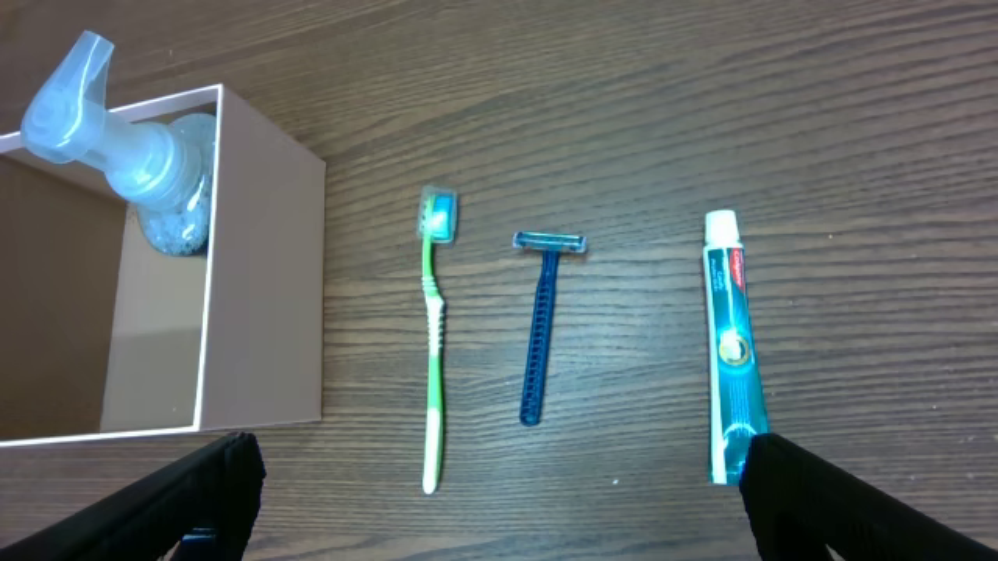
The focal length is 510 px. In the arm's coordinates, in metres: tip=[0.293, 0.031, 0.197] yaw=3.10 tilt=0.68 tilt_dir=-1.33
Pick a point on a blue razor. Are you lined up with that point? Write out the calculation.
Blue razor: at (555, 243)
Going straight down, the gripper lands at: (574, 417)
Offset right in the image ≈ -0.007 m
Offset up in the image ≈ 0.101 m
Image right, in the arm's axes = (cos(yaw), sin(yaw)) = (cos(3.10), sin(3.10)) = (-0.999, 0.042)
Image up, in the arm's axes = (-sin(yaw), cos(yaw)) = (-0.042, -0.999)
Move = offset right * image right + offset up * image up = -0.007 * (-0.999, 0.042) + 0.101 * (-0.042, -0.999) = (0.003, -0.101) m
Goal = tip + move = (0.293, 0.031) + (0.003, -0.101) = (0.296, -0.070) m
Length of the move = sqrt(0.003^2 + (-0.101)^2) = 0.101 m
Lined up (within 0.02 m)? 0.101 >= 0.02, so no
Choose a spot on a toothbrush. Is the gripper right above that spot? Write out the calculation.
Toothbrush: at (438, 209)
Going straight down, the gripper lands at: (574, 417)
Offset right in the image ≈ -0.083 m
Offset up in the image ≈ 0.129 m
Image right, in the arm's axes = (cos(yaw), sin(yaw)) = (cos(3.10), sin(3.10)) = (-0.999, 0.042)
Image up, in the arm's axes = (-sin(yaw), cos(yaw)) = (-0.042, -0.999)
Move = offset right * image right + offset up * image up = -0.083 * (-0.999, 0.042) + 0.129 * (-0.042, -0.999) = (0.077, -0.132) m
Goal = tip + move = (0.293, 0.031) + (0.077, -0.132) = (0.370, -0.101) m
Length of the move = sqrt(0.077^2 + (-0.132)^2) = 0.153 m
Lined up (within 0.02 m)? 0.153 >= 0.02, so no
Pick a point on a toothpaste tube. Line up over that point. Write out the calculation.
Toothpaste tube: at (739, 421)
Going straight down, the gripper lands at: (574, 417)
Offset right in the image ≈ 0.086 m
Offset up in the image ≈ 0.000 m
Image right, in the arm's axes = (cos(yaw), sin(yaw)) = (cos(3.10), sin(3.10)) = (-0.999, 0.042)
Image up, in the arm's axes = (-sin(yaw), cos(yaw)) = (-0.042, -0.999)
Move = offset right * image right + offset up * image up = 0.086 * (-0.999, 0.042) + 0.000 * (-0.042, -0.999) = (-0.086, 0.004) m
Goal = tip + move = (0.293, 0.031) + (-0.086, 0.004) = (0.207, 0.035) m
Length of the move = sqrt((-0.086)^2 + 0.004^2) = 0.086 m
Already lined up (within 0.02 m)? 0.086 >= 0.02, so no
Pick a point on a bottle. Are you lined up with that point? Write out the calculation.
Bottle: at (153, 156)
Going straight down, the gripper lands at: (574, 417)
Offset right in the image ≈ -0.189 m
Offset up in the image ≈ 0.122 m
Image right, in the arm's axes = (cos(yaw), sin(yaw)) = (cos(3.10), sin(3.10)) = (-0.999, 0.042)
Image up, in the arm's axes = (-sin(yaw), cos(yaw)) = (-0.042, -0.999)
Move = offset right * image right + offset up * image up = -0.189 * (-0.999, 0.042) + 0.122 * (-0.042, -0.999) = (0.184, -0.130) m
Goal = tip + move = (0.293, 0.031) + (0.184, -0.130) = (0.477, -0.099) m
Length of the move = sqrt(0.184^2 + (-0.130)^2) = 0.225 m
Lined up (within 0.02 m)? 0.225 >= 0.02, so no
